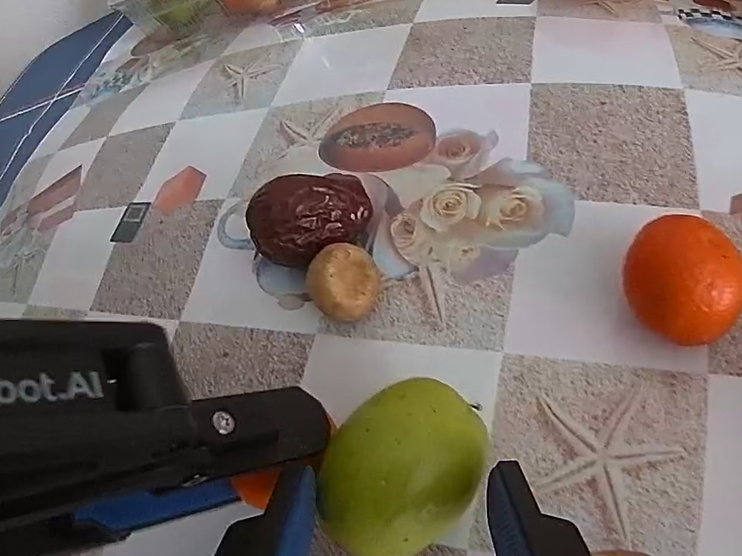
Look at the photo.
The physical width of the green fruit at (401, 468) comes out to 4.6 centimetres.
The physical width of the small brown fruit at (342, 282) comes out to 2.5 centimetres.
Measured from the camera, the closer of the small brown fruit at (342, 282) and the green fruit at (401, 468) is the green fruit.
The depth of the checked tablecloth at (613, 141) is 17.7 centimetres.
